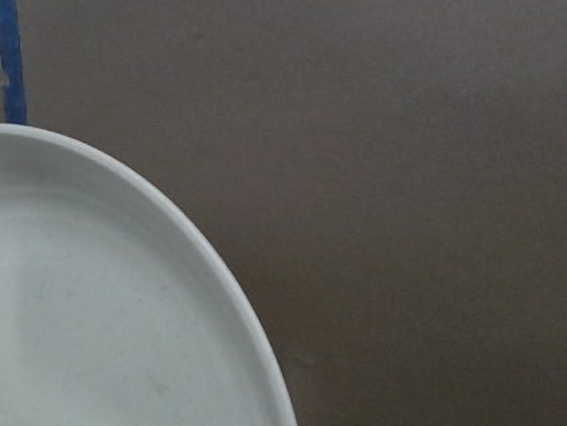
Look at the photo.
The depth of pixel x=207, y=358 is 20.1 centimeters.
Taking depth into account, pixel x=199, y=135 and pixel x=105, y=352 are 8.4 centimeters apart.
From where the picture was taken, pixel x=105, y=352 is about 20.3 centimeters away.
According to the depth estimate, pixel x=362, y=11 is 21.8 centimeters from the camera.
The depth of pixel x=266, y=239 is 22.6 centimeters.
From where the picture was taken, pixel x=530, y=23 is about 20.8 centimeters away.
